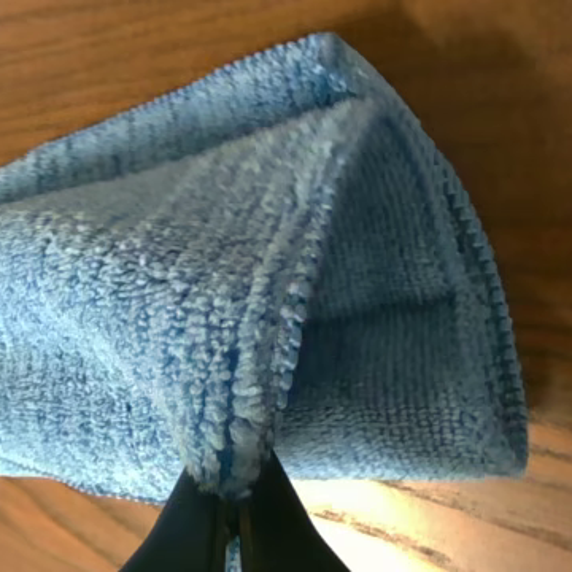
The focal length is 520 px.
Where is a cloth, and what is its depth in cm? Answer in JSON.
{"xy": [200, 291], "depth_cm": 9.1}
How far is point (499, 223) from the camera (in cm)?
10.7
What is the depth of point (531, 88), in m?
0.10
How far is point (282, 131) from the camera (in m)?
0.12
